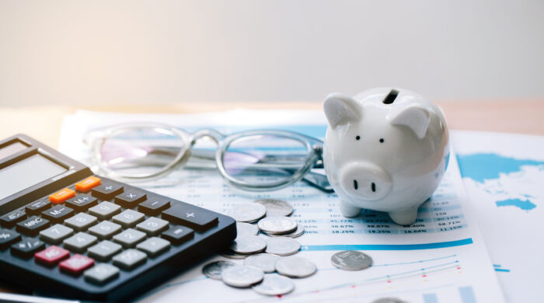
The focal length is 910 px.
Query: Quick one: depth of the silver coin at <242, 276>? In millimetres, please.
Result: 433 mm
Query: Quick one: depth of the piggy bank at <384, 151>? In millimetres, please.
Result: 454 mm
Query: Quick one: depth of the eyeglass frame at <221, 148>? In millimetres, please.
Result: 570 mm
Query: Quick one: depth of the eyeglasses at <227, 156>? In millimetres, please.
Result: 572 mm
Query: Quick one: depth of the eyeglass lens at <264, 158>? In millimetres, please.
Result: 579 mm
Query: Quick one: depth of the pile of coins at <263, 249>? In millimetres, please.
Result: 459 mm
